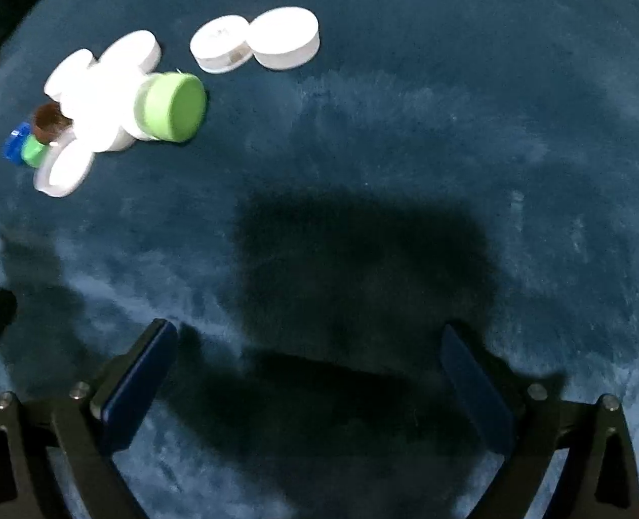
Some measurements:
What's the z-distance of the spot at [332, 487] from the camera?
About 4.1 in from the camera.
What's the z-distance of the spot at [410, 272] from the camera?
About 4.3 in from the camera.
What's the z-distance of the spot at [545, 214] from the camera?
About 4.0 in from the camera.
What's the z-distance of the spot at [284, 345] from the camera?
About 4.5 in from the camera.
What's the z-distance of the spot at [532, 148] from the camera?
About 4.1 in from the camera.
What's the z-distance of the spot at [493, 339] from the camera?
About 4.0 in from the camera.
